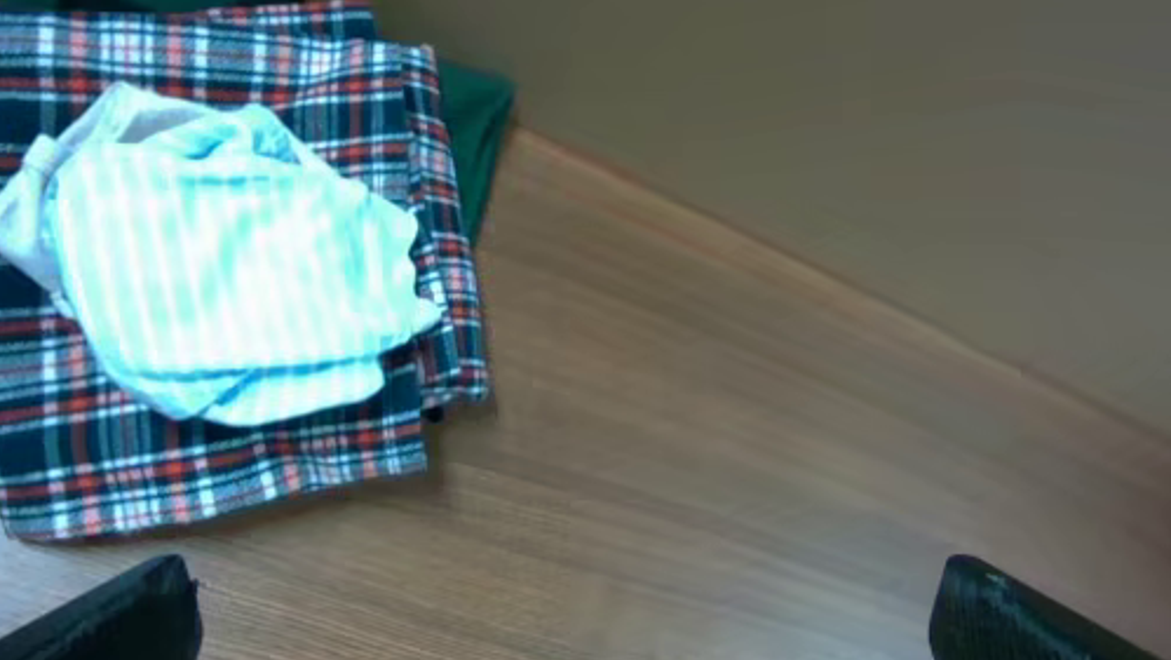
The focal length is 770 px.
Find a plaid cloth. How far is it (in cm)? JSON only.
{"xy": [97, 470], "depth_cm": 33.7}
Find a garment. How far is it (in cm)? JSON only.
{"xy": [219, 254], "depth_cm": 31.4}
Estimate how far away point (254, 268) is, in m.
0.319
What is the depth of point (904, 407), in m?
0.586
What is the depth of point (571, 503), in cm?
46.3
